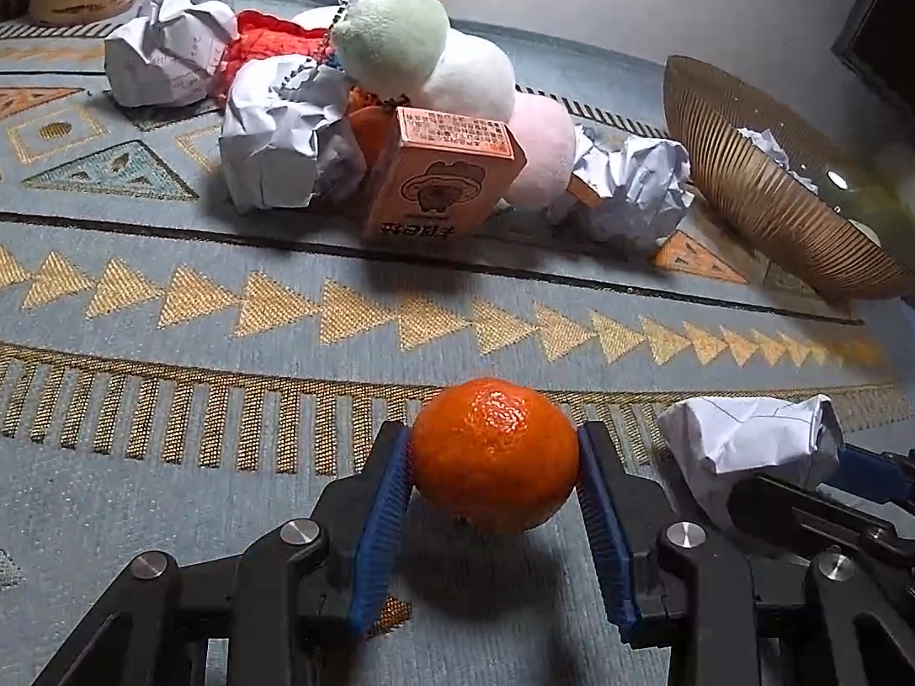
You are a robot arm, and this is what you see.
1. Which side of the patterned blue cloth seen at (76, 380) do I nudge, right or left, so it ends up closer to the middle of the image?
left
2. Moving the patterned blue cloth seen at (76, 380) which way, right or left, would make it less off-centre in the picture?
right
